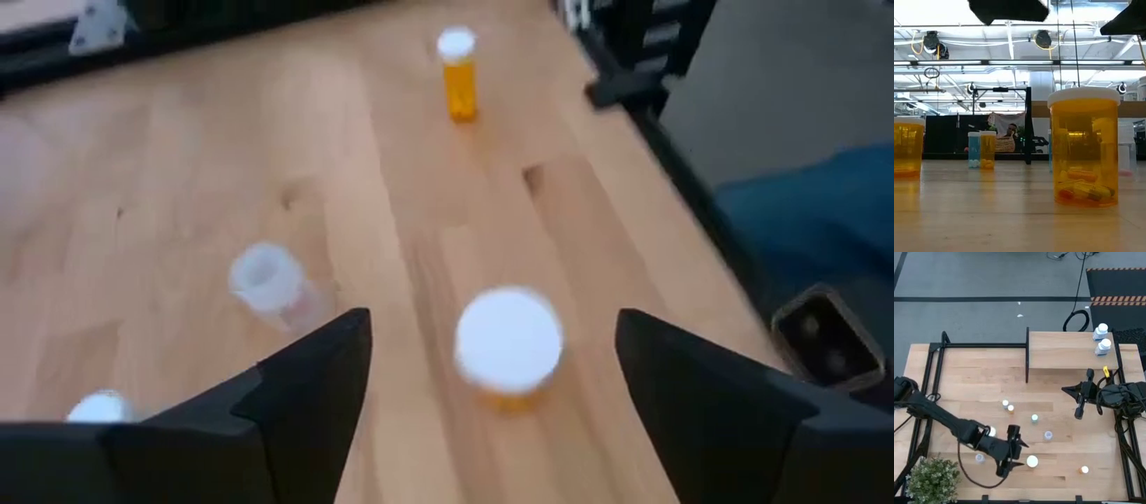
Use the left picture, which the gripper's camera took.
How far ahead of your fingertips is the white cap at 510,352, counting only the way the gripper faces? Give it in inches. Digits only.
2.5

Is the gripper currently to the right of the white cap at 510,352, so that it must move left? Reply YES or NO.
NO

